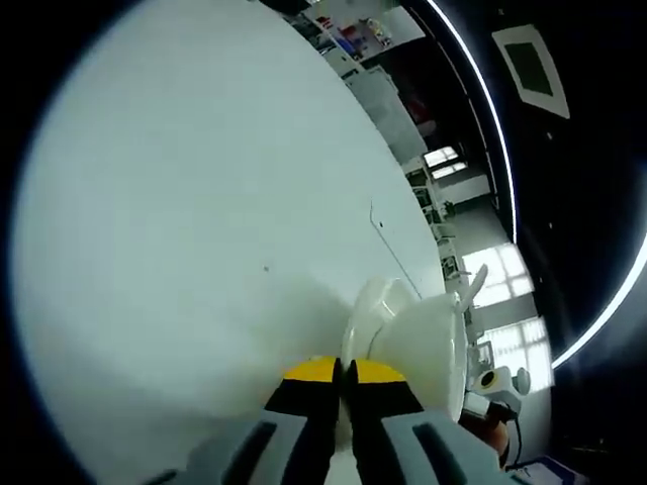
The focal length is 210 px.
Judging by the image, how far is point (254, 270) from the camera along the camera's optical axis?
0.446ft

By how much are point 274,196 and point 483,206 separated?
694.4 centimetres

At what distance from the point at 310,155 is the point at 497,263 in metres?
5.763

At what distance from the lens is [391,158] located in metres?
0.732

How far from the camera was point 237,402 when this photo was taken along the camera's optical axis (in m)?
0.094

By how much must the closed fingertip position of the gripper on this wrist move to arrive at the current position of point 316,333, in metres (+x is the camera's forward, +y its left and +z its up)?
(0.044, 0.016, -0.009)

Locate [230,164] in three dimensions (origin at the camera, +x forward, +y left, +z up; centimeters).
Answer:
(13.7, 8.4, 7.5)

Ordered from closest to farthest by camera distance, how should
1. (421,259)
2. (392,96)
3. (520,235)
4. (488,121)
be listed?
1. (421,259)
2. (392,96)
3. (488,121)
4. (520,235)

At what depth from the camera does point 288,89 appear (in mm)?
241

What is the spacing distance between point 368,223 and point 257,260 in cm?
22.0

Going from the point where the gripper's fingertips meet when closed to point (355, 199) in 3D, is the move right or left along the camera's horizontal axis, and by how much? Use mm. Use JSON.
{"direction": "right", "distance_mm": 26}

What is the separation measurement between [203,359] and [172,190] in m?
0.099

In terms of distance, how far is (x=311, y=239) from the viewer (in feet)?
0.650

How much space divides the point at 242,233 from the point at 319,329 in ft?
0.325

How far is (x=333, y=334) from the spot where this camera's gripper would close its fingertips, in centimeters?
6.3

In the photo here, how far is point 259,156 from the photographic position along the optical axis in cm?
16.5

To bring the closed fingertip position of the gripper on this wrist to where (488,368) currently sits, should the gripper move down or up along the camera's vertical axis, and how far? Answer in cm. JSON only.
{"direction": "down", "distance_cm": 83.6}

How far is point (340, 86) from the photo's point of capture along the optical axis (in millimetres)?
515

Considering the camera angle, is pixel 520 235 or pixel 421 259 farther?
pixel 520 235

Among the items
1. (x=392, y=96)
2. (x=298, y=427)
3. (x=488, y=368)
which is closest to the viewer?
(x=298, y=427)

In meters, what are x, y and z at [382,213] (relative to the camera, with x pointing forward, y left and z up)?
(0.402, -0.083, 0.093)

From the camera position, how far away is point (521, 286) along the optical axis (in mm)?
3645

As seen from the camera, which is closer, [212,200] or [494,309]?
[212,200]

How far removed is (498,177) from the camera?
3880 mm

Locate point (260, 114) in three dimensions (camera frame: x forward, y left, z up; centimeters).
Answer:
(17.7, 8.5, 15.8)

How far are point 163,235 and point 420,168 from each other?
5.839 meters
